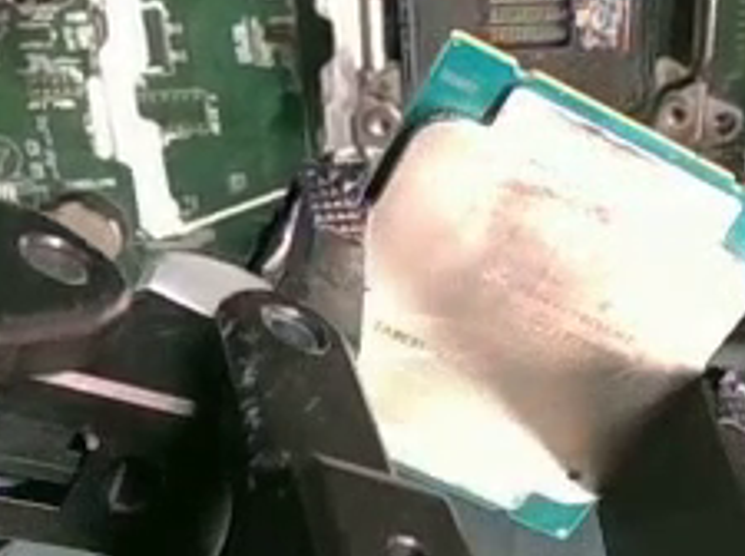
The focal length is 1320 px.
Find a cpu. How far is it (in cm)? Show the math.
Position in the image: (564, 276)
Opposite edges: (364, 212), (687, 379)
Size in the image = √((687 - 364)² + (379 - 212)²) = 364 px
Real size ≈ 4.1 cm
Depth = focal length × real size / size in the image = 1320 × 4.1 / 364 = 14.9 cm
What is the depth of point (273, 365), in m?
0.108
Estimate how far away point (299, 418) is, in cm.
10.1
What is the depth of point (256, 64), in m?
0.311
